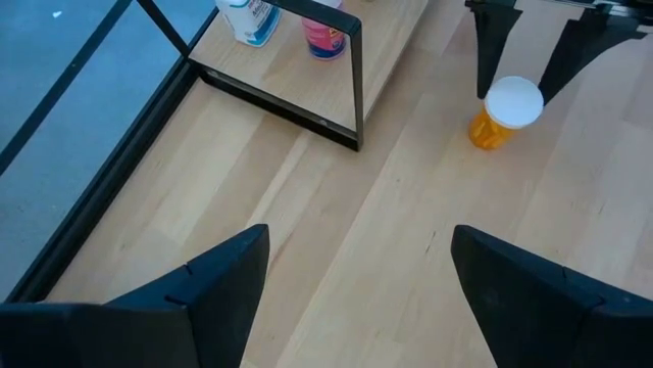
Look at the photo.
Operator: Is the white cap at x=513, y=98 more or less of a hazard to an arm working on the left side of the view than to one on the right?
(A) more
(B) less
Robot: B
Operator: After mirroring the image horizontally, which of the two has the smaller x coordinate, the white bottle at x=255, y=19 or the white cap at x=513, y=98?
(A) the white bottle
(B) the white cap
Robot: B
